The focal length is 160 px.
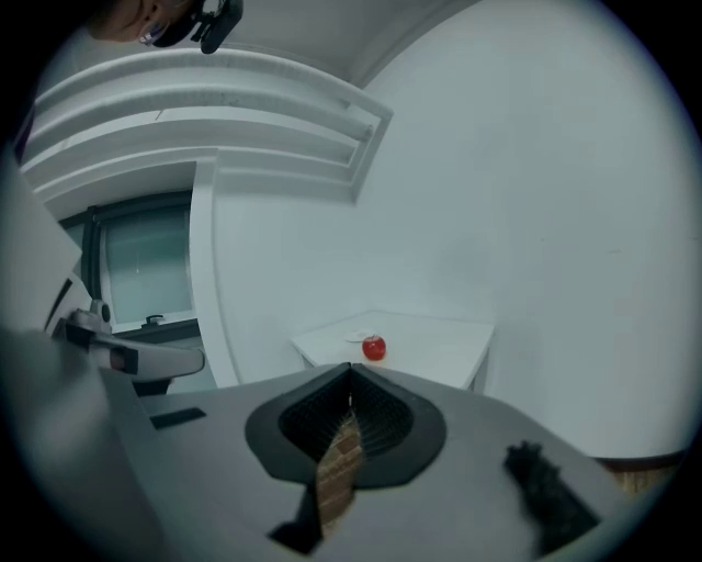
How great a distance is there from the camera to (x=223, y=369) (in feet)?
2.10

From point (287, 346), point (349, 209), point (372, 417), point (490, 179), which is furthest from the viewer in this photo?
point (349, 209)

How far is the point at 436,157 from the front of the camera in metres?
0.67

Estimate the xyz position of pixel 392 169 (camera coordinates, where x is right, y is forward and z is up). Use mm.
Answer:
(244, 895, 677)

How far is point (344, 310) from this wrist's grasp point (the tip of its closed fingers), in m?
1.02

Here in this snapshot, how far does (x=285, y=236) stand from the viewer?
3.015ft

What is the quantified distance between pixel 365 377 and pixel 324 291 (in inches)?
37.87

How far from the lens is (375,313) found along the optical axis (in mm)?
1122

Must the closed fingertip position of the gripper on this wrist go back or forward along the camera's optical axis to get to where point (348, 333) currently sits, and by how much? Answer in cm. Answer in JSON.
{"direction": "forward", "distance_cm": 70.4}

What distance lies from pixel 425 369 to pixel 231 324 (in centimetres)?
87.1

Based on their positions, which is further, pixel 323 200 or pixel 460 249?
pixel 323 200

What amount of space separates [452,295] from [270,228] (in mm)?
1027

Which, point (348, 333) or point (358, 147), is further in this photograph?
point (358, 147)

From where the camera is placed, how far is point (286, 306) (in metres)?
0.89

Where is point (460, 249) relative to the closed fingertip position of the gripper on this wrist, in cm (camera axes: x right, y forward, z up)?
(49.4, 56.0, 18.8)

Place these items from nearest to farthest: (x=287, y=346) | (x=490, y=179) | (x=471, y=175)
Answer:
(x=490, y=179)
(x=471, y=175)
(x=287, y=346)

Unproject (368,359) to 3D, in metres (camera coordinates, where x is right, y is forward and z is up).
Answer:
(0.053, 0.528, -0.270)

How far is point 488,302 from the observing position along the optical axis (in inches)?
23.03

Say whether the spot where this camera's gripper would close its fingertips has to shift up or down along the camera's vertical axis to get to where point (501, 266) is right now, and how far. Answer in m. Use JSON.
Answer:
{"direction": "up", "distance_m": 0.107}

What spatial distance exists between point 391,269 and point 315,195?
712 millimetres

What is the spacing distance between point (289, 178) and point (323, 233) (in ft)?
1.43

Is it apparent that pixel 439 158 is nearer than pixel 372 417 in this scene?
No

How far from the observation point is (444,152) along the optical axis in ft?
2.05

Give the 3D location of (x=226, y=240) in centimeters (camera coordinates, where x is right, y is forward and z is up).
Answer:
(-65.6, 73.2, 20.2)

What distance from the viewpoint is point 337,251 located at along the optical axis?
111.3 cm

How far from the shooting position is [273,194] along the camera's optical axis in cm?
88.8

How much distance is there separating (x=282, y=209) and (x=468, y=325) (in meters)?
1.16
